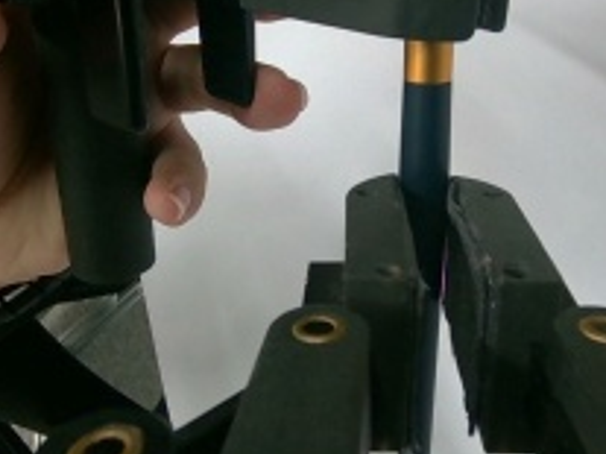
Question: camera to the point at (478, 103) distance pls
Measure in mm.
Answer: 273

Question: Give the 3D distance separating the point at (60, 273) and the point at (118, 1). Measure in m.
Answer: 0.124

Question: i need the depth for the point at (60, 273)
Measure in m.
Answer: 0.231

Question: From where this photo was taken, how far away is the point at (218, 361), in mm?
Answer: 300

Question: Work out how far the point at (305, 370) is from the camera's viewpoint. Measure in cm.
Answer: 6.3

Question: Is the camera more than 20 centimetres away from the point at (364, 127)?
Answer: Yes

